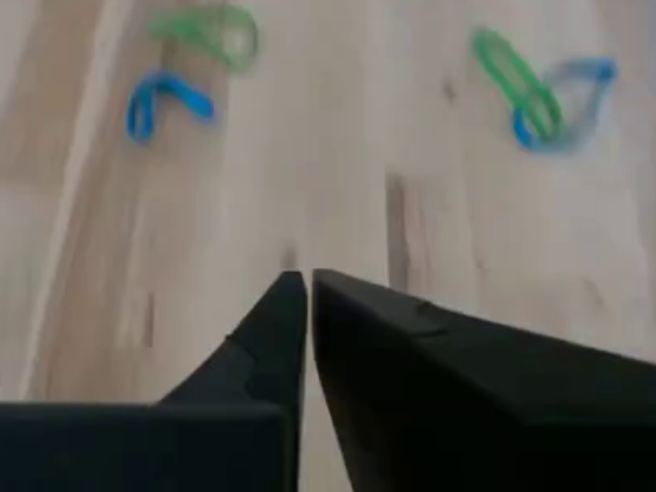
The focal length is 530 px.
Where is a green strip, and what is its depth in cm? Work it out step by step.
Location: (528, 94)
Edge pixels: (476, 31), (559, 131)
Apparent size = √((559 − 476)² + (131 − 31)²) = 130 px
True size ≈ 7.8 cm
Depth = focal length × true size ÷ apparent size = 530 × 7.8 ÷ 130 = 31.8 cm
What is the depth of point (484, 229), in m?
0.28
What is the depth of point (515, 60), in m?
0.32
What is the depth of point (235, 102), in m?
0.31
